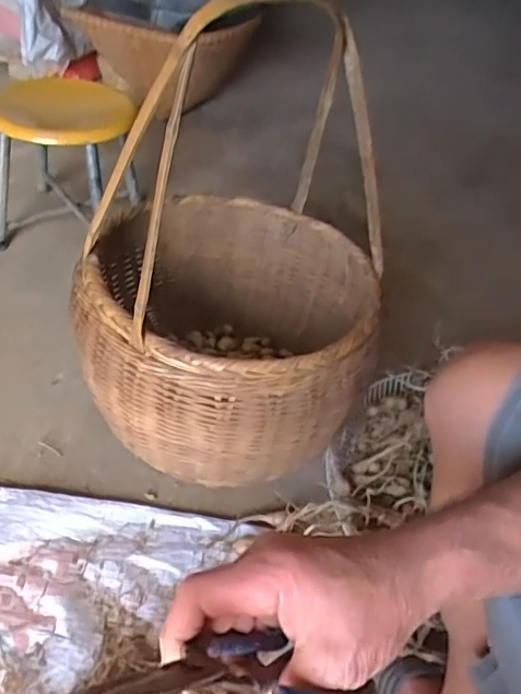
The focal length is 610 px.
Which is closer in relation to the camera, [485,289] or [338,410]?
[338,410]

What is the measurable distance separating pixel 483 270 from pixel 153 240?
1022 millimetres

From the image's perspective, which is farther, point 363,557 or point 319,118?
point 319,118

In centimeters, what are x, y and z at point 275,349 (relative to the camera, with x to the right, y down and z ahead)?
(2.5, 0.3, 105.7)

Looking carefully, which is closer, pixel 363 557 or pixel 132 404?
pixel 363 557

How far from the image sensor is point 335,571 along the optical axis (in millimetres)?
307

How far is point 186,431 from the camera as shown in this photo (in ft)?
2.29

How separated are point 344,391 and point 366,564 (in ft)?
1.36

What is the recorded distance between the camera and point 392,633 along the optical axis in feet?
1.01

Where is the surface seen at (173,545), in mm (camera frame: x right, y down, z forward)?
(-114, 256, 797)

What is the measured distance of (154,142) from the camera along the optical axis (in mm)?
1576

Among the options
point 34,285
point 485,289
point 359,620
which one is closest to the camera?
point 359,620

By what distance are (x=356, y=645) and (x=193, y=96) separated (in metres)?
2.21

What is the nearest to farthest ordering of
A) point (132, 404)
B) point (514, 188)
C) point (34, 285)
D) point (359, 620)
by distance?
point (359, 620)
point (132, 404)
point (34, 285)
point (514, 188)

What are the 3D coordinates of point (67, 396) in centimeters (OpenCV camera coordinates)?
(-30.8, 7.8, 96.3)

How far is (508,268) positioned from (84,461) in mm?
1049

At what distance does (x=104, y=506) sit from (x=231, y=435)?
0.807 feet

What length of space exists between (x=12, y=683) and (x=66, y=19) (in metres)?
1.77

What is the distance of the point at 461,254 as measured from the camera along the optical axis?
144.0 cm

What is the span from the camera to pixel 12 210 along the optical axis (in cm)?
141.8

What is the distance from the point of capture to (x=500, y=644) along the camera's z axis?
1.472ft

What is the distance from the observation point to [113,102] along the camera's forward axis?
1.18m

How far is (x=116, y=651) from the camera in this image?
0.70 meters
